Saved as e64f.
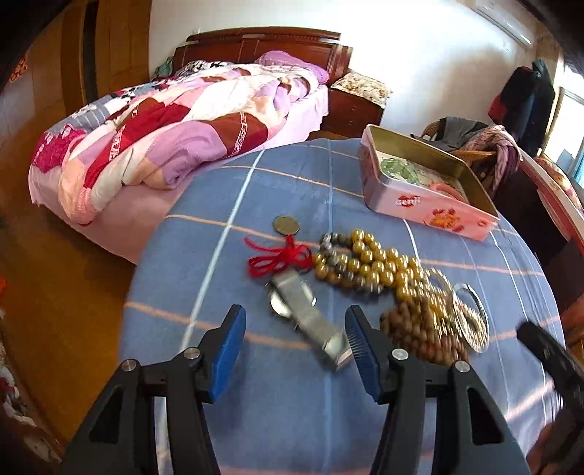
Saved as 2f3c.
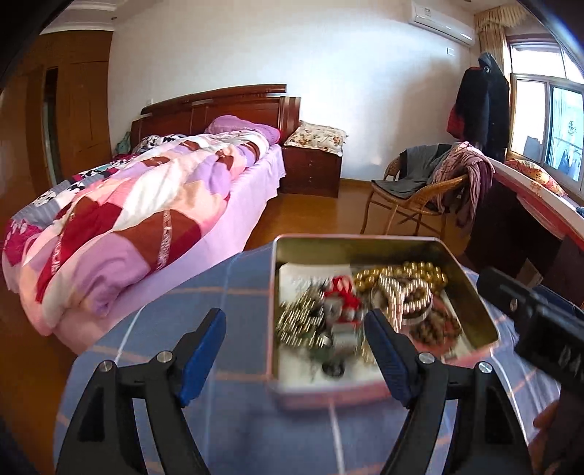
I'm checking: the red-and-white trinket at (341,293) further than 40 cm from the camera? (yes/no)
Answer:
No.
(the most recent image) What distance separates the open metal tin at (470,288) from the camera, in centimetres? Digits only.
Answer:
17.0
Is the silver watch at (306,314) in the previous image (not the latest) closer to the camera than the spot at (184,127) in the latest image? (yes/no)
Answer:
Yes.
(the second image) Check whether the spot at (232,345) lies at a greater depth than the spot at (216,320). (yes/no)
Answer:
Yes.
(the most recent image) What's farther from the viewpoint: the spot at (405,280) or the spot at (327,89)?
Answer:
spot at (327,89)
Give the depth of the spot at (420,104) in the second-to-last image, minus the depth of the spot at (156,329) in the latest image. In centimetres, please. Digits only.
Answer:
150.6
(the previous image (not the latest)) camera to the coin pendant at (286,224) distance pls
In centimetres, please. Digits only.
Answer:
19.9
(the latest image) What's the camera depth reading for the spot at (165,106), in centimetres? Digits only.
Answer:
180.5
